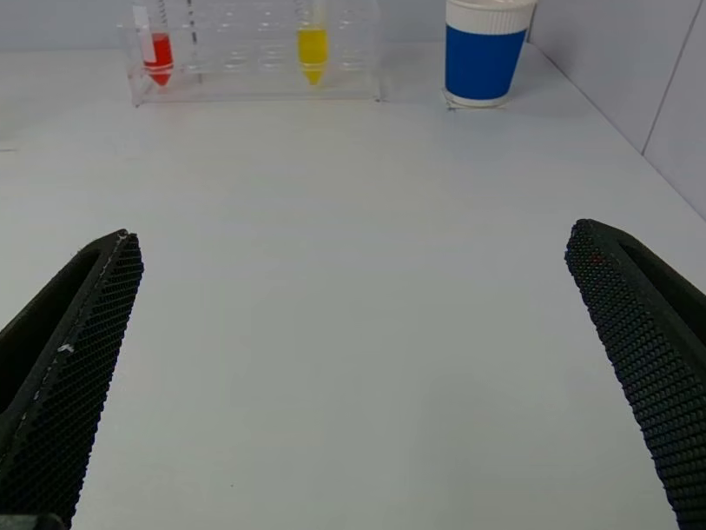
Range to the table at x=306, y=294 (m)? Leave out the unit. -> 0.321
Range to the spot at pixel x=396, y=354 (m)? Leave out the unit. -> 0.287
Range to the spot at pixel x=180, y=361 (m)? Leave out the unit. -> 0.279
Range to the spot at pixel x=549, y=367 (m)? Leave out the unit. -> 0.284
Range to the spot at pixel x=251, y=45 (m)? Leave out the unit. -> 0.634
